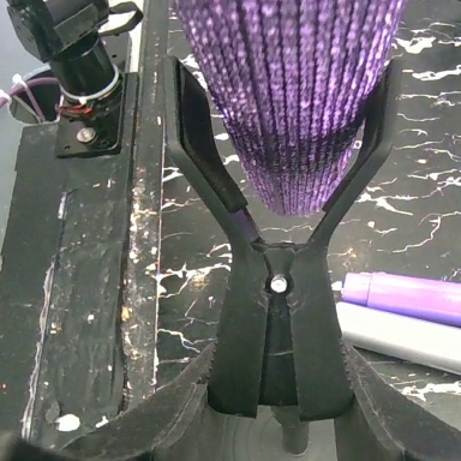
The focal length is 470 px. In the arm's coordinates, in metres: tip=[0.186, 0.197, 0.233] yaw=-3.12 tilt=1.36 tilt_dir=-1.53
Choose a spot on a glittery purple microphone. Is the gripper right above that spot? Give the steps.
Glittery purple microphone: at (327, 45)
Where the gripper would land: (281, 355)
Error right in the picture ~ 0.014 m
Error up in the picture ~ 0.034 m
Picture right, in the arm's axes = (cos(yaw), sin(yaw)) = (cos(-3.12), sin(-3.12)) = (-1.000, -0.022)
Picture up, in the arm's axes = (-sin(yaw), cos(yaw)) = (0.022, -1.000)
Move = error right * picture right + error up * picture up = 0.014 * (-1.000, -0.022) + 0.034 * (0.022, -1.000) = (-0.013, -0.034) m
Goal = tip + move = (0.186, 0.197) + (-0.013, -0.034) = (0.173, 0.163) m
Length of the move = sqrt((-0.013)**2 + (-0.034)**2) = 0.036 m
Lined up (within 0.02 m)? 0.036 >= 0.02, so no
